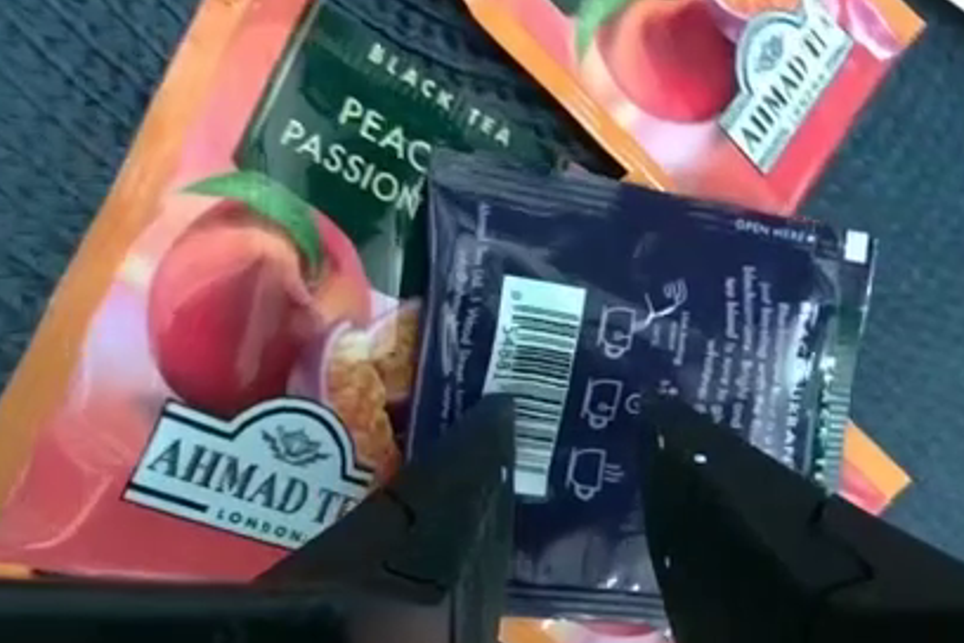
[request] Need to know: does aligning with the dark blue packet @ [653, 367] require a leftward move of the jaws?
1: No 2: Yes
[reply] 1: No
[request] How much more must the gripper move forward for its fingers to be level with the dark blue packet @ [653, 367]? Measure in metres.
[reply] 0.010 m
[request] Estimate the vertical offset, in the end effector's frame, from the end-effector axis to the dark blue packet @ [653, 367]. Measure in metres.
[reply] up: 0.005 m
